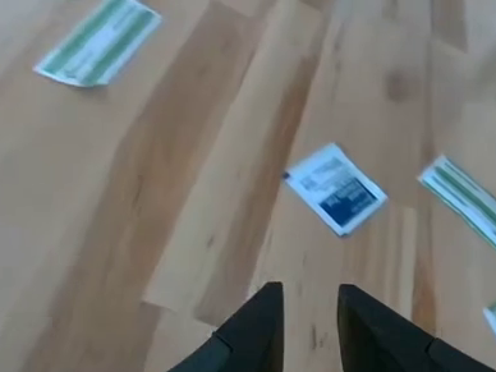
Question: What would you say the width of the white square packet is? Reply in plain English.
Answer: The width across the white square packet works out to 51 millimetres.

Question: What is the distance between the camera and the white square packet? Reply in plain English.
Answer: In this image, the depth of the white square packet is roughly 249 millimetres.

